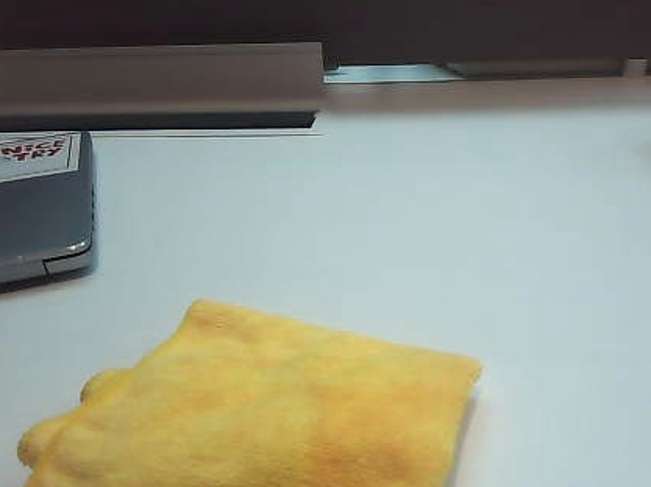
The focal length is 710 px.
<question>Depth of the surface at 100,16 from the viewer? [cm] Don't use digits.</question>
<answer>Seventy-eight centimetres.</answer>
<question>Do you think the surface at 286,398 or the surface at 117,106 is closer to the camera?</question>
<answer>The surface at 286,398.</answer>
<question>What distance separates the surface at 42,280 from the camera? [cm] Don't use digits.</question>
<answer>Forty-six centimetres.</answer>
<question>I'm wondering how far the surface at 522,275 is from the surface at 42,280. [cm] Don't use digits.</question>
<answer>Twenty-nine centimetres.</answer>
